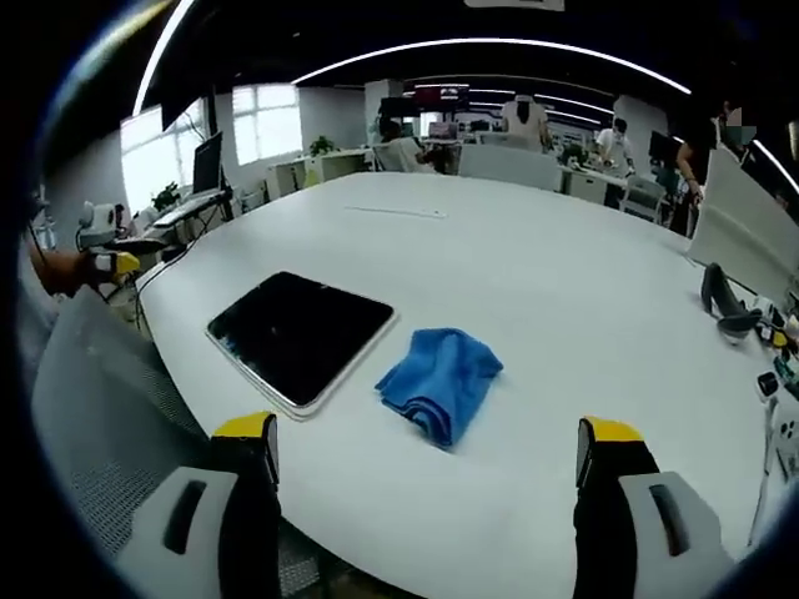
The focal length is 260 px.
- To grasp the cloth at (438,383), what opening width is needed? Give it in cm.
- 8 cm.
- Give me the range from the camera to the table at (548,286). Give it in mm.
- 340 mm.
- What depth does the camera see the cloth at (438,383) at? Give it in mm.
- 192 mm.
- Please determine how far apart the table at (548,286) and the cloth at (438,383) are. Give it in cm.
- 24 cm.
